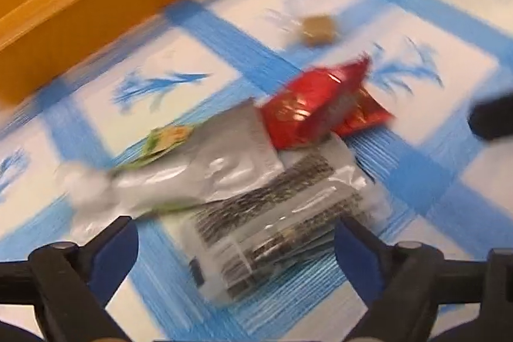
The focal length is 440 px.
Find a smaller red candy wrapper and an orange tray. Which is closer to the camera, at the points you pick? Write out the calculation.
Smaller red candy wrapper: at (319, 100), depth ≈ 17.9 cm
Orange tray: at (48, 20), depth ≈ 26.9 cm
Compare the depths: 17.9 < 26.9
Answer: smaller red candy wrapper
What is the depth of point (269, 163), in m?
0.187
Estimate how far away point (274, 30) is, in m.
0.290
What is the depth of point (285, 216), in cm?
17.0
